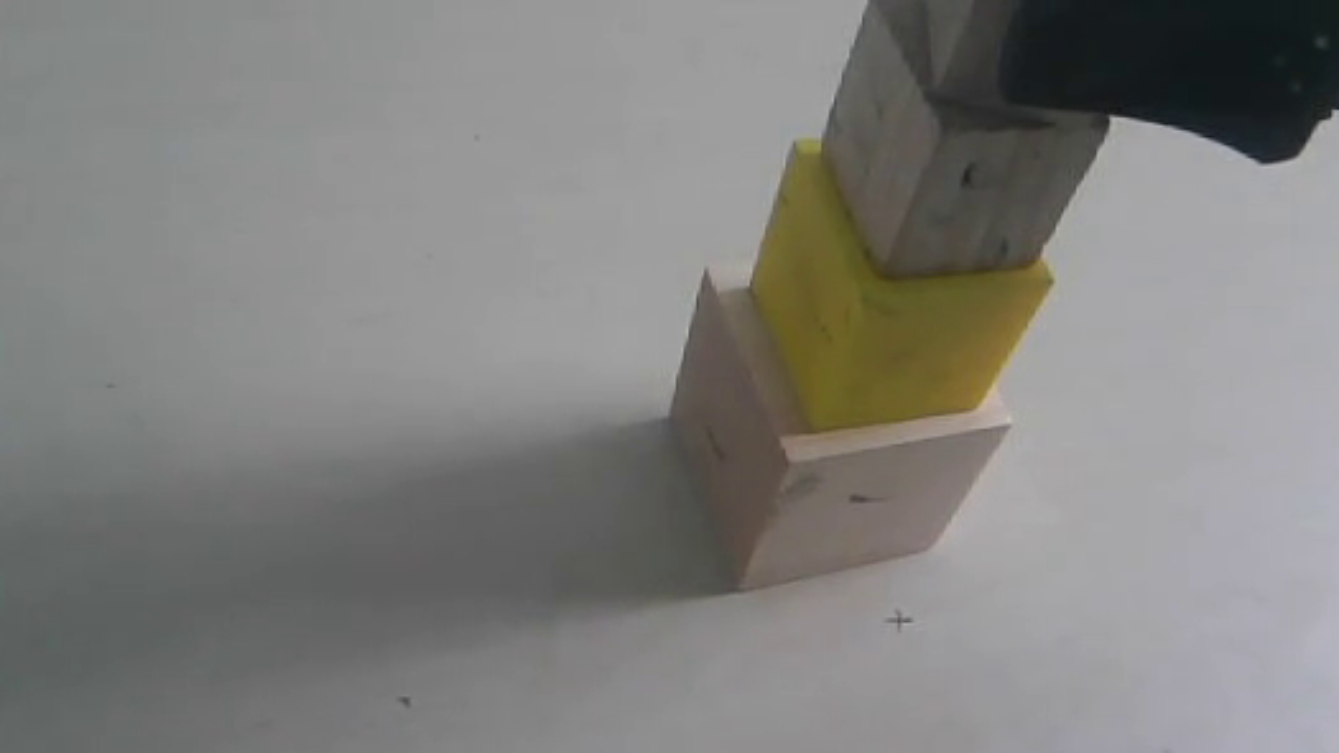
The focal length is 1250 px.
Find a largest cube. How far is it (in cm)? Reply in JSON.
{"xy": [809, 504], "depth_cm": 39.7}
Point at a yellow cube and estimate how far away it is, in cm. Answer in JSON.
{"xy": [883, 350], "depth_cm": 35.4}
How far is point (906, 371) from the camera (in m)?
0.366
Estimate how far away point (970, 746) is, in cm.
42.4
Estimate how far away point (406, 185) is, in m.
0.500
